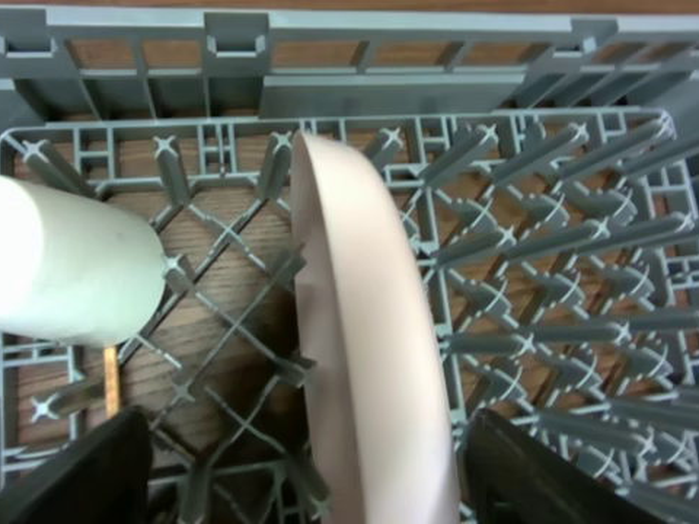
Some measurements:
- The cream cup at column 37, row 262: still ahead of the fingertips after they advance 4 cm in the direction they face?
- Yes
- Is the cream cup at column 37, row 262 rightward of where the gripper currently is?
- No
